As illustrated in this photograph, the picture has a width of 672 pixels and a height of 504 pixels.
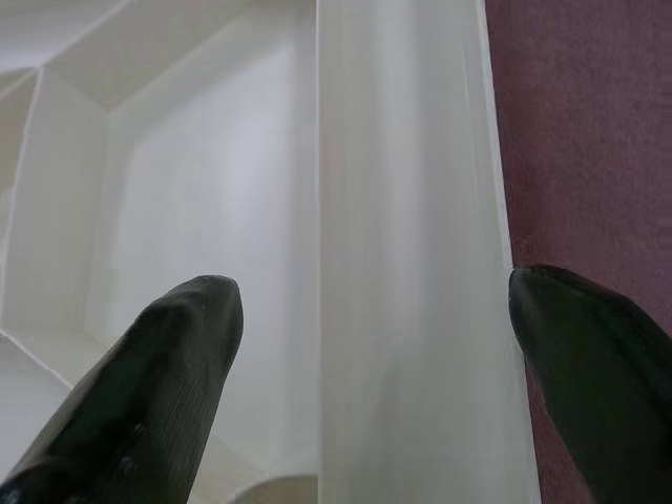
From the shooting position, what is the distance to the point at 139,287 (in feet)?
0.671

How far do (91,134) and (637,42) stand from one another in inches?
10.37

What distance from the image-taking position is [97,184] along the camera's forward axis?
232mm

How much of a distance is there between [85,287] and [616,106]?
0.255m

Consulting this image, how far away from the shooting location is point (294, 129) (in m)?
0.186

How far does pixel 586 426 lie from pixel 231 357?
0.072 meters

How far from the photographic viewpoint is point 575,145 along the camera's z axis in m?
0.169

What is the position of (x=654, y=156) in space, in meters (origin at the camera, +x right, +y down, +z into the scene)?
(0.119, -0.035, 0.163)

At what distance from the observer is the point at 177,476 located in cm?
6.8

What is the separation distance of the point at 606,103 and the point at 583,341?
0.137m

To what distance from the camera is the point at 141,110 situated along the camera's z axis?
0.765ft

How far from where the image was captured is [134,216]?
0.220 m

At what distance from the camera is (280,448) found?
13.5 centimetres

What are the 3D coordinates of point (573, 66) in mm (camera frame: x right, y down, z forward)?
(96, -75, 177)

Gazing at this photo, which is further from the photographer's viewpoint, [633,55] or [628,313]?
[633,55]

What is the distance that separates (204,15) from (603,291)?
223 mm

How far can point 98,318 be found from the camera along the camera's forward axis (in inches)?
8.15

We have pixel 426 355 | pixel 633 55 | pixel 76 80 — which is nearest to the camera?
pixel 426 355

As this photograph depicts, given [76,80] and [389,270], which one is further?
[76,80]

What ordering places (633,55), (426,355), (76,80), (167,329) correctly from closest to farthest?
(167,329)
(426,355)
(633,55)
(76,80)

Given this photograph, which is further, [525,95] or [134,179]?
[134,179]

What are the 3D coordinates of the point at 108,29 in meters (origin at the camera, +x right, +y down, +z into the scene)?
(-0.115, -0.109, 0.212)
